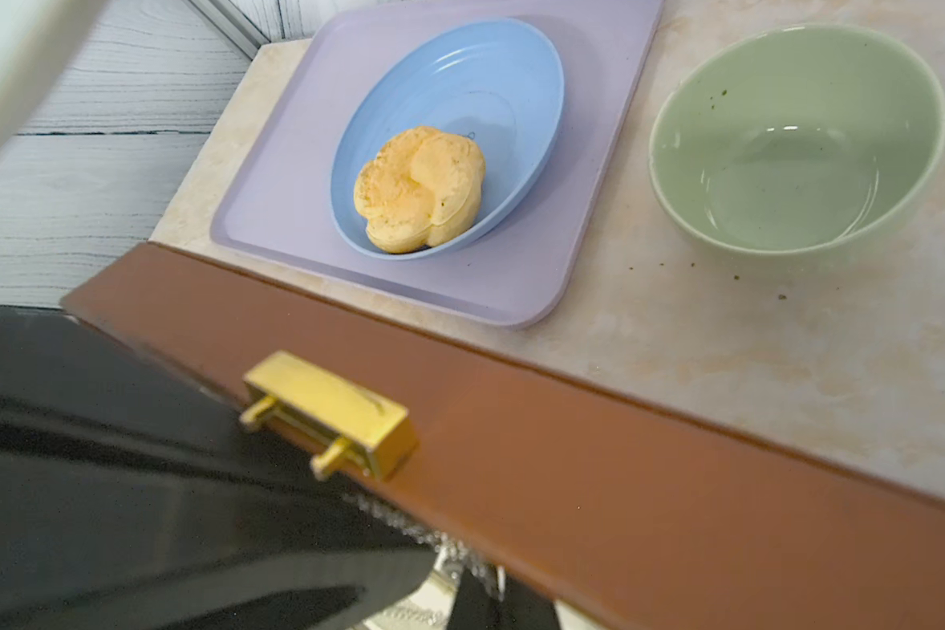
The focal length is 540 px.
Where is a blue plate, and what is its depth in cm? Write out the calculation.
Location: (480, 85)
Edges: (348, 242), (549, 41)
Span in the image = √((549 - 348)² + (242 - 41)²) = 284 px
True span ≈ 19.4 cm
Depth = focal length · true span / span in the image = 540 · 19.4 / 284 = 36.9 cm
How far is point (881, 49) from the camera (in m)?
0.230
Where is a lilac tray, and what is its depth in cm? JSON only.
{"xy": [501, 278], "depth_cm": 33.0}
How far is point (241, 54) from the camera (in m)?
0.655
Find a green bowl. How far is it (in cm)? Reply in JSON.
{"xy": [801, 132], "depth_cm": 27.0}
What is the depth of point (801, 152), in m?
0.270
